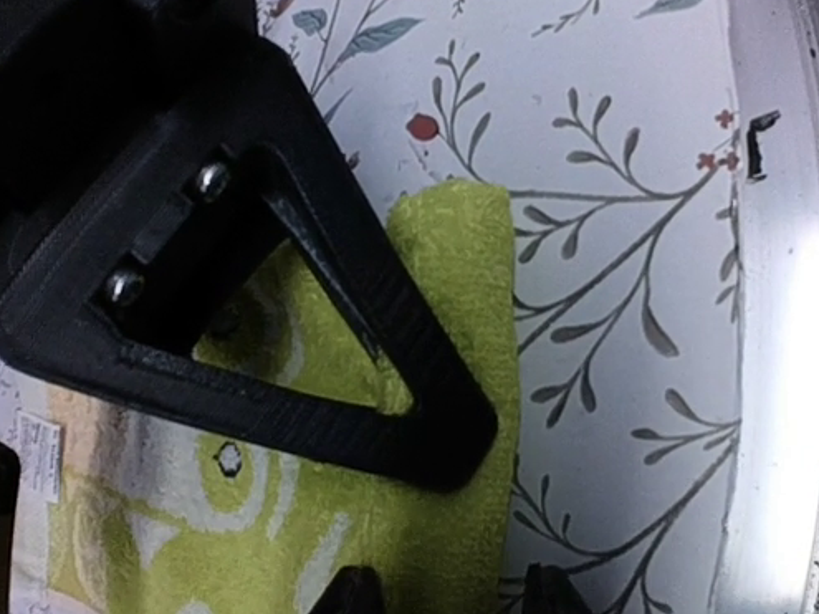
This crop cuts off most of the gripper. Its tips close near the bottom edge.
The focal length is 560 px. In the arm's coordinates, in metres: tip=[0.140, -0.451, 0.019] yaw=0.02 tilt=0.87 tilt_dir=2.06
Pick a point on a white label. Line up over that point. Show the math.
White label: at (40, 437)
Spot straight below the gripper: (452, 589)
Offset right in the picture ≈ -0.196 m
Offset up in the picture ≈ 0.025 m
Picture right, in the arm's axes = (cos(yaw), sin(yaw)) = (cos(0.02), sin(0.02)) = (1.000, 0.020)
Picture up, in the arm's axes = (-sin(yaw), cos(yaw)) = (-0.020, 1.000)
Move = offset right * picture right + offset up * picture up = -0.196 * (1.000, 0.020) + 0.025 * (-0.020, 1.000) = (-0.197, 0.021) m
New position = tip + move = (0.140, -0.451) + (-0.197, 0.021) = (-0.057, -0.430) m
Length of the move = sqrt((-0.197)^2 + 0.021^2) = 0.198 m
Lined up before the move (within 0.02 m)? 0.198 >= 0.02, so no
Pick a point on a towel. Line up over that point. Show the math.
Towel: at (194, 540)
Spot straight below the gripper: (452, 589)
Offset right in the picture ≈ -0.077 m
Offset up in the picture ≈ 0.001 m
Picture right, in the arm's axes = (cos(yaw), sin(yaw)) = (cos(0.02), sin(0.02)) = (1.000, 0.020)
Picture up, in the arm's axes = (-sin(yaw), cos(yaw)) = (-0.020, 1.000)
Move = offset right * picture right + offset up * picture up = -0.077 * (1.000, 0.020) + 0.001 * (-0.020, 1.000) = (-0.077, -0.001) m
New position = tip + move = (0.140, -0.451) + (-0.077, -0.001) = (0.063, -0.452) m
Length of the move = sqrt((-0.077)^2 + (-0.001)^2) = 0.077 m
Lined up before the move (within 0.02 m)? 0.077 >= 0.02, so no
